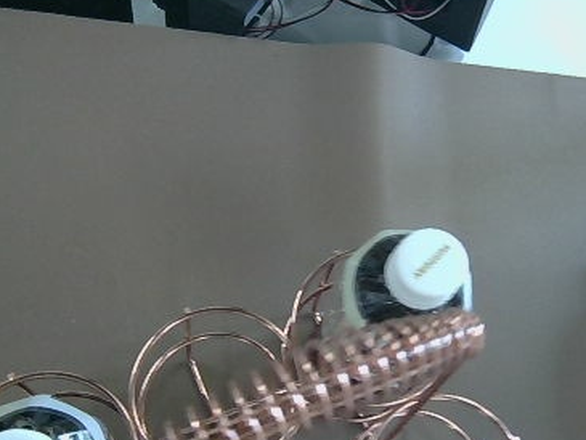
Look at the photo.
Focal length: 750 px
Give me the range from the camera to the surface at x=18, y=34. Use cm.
55.6 cm
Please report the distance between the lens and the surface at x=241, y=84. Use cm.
56.2 cm
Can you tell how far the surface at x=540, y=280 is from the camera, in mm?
528 mm
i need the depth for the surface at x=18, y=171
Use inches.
20.3 in
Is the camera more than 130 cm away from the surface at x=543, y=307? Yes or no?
No
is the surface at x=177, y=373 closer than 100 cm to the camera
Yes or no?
Yes
